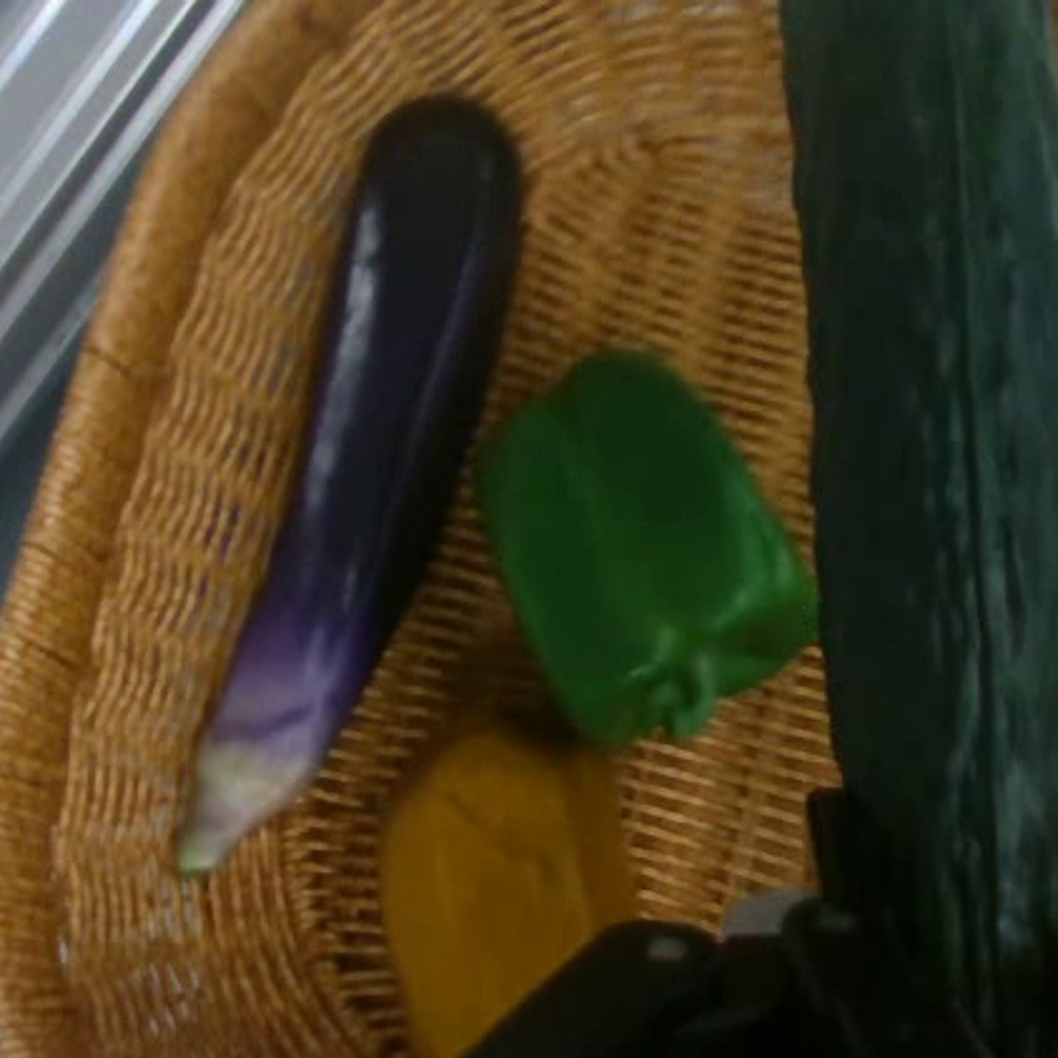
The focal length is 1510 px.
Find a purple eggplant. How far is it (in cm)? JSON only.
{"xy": [359, 450], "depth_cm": 36.6}
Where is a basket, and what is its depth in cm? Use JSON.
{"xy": [124, 753], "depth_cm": 35.9}
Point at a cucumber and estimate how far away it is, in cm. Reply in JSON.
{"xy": [948, 500], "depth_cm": 15.1}
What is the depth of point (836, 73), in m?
0.160
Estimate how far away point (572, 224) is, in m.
0.406
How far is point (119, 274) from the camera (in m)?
0.346
